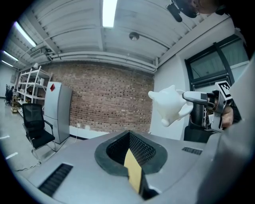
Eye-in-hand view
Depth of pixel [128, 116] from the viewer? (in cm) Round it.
Depth: 171 cm.
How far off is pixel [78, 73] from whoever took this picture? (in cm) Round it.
Roughly 142 cm.
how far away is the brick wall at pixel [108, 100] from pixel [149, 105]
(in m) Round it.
My estimate is 1.29 m.
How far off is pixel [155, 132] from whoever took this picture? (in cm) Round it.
I'd say 158 cm.
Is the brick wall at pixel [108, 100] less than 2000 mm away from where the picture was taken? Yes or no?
Yes.
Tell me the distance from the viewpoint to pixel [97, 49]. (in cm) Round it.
I'd say 137 cm.
